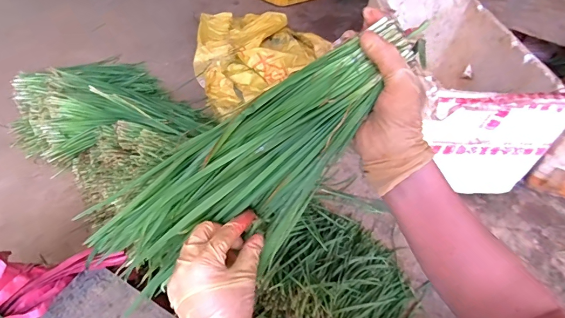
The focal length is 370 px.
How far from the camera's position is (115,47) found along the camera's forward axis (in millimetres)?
1682

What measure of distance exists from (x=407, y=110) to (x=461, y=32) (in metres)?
1.196

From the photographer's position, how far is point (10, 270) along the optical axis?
54.4 centimetres

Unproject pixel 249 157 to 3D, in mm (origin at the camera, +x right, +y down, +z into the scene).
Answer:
(-32, -1, 346)

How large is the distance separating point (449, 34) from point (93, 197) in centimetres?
135.6

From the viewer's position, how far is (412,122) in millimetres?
318

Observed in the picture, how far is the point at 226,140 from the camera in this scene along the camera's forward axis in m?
0.345

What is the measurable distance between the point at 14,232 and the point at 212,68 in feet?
2.837

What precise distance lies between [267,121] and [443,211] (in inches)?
6.84

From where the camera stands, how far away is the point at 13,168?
1.066m

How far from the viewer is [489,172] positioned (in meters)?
1.094

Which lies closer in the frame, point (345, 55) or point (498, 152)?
point (345, 55)

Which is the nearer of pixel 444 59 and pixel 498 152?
pixel 498 152

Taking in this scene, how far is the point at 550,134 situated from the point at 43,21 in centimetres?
204.4

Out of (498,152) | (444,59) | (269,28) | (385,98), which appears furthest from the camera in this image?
(269,28)

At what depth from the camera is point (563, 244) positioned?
3.513ft

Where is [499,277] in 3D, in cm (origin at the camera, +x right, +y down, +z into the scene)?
(18.7, 10.3, 33.2)

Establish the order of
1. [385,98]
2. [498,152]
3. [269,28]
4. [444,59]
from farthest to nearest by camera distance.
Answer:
[269,28] → [444,59] → [498,152] → [385,98]

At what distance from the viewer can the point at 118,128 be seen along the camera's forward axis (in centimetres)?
80.7

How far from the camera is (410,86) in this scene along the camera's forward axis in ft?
1.030

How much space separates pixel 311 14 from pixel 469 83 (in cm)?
99.1

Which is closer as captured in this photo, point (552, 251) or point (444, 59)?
point (552, 251)

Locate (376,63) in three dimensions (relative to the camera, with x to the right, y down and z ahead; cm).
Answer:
(7.8, -7.9, 31.9)
